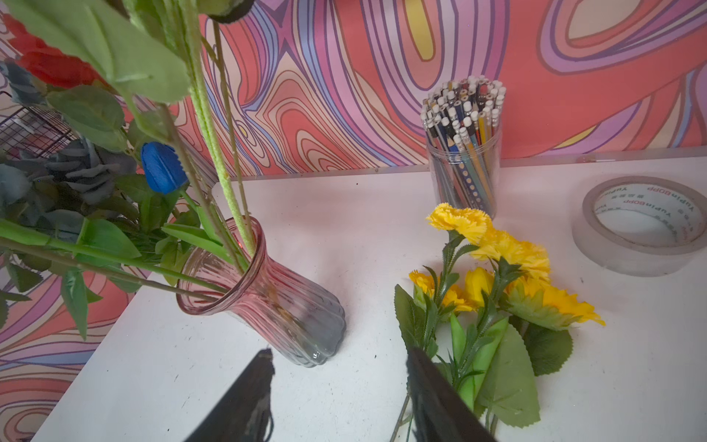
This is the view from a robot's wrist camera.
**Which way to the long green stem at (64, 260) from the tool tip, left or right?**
Left

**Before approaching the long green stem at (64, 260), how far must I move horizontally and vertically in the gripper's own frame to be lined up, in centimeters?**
Left: 23.6 centimetres, down: 3.4 centimetres

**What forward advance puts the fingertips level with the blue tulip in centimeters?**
15.8 centimetres

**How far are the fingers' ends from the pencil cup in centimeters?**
28.4 centimetres

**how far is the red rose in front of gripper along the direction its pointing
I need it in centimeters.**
16.3 centimetres

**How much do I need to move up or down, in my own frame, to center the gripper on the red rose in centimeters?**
Up: 10.1 centimetres

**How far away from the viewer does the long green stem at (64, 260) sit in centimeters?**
20.9 centimetres

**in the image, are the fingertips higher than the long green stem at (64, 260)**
No

